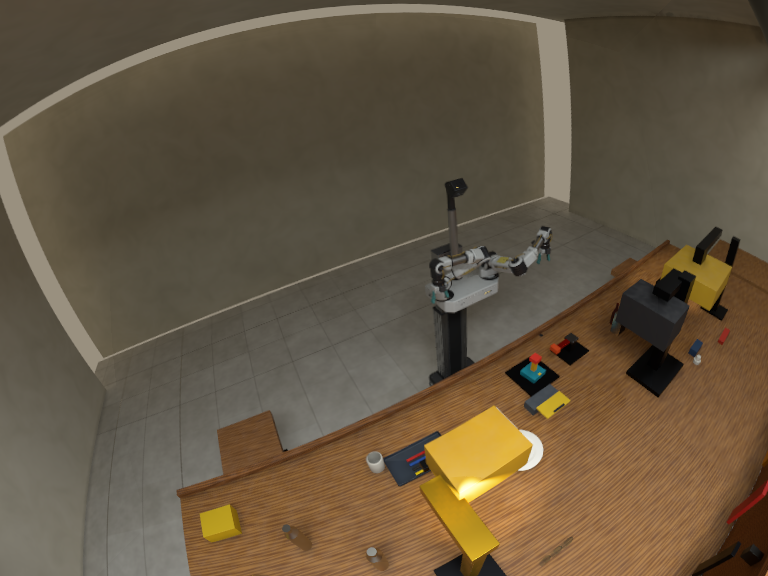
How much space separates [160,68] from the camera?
2.901 meters

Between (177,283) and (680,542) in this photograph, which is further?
(177,283)

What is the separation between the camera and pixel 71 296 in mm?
3418

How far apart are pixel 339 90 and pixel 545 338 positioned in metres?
3.817

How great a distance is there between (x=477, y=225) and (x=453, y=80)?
241.2 cm

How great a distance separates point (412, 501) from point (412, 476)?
0.134 meters

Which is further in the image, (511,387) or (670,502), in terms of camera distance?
(511,387)

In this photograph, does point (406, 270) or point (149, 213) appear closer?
point (149, 213)

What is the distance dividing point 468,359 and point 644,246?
3.830 m

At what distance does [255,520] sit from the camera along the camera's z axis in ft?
4.426

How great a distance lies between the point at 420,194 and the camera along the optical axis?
5.210 m

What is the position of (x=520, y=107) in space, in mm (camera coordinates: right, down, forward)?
(2414, -3193, 5276)

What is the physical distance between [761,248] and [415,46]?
5468mm

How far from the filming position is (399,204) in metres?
5.130

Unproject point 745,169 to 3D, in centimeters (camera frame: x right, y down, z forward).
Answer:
(445.9, -146.2, 244.2)

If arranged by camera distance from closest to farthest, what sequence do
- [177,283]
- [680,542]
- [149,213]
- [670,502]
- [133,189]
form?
[680,542], [670,502], [133,189], [149,213], [177,283]

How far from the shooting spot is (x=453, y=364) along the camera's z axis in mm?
2636

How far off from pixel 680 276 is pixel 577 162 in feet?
15.194

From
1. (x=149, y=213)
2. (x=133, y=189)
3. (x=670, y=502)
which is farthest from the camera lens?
(x=149, y=213)

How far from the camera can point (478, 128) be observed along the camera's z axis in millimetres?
5121

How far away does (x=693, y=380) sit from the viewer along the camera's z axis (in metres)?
1.503

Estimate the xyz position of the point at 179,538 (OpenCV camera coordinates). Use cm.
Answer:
(-156.0, 191.1, 185.0)

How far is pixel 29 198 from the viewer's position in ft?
8.697
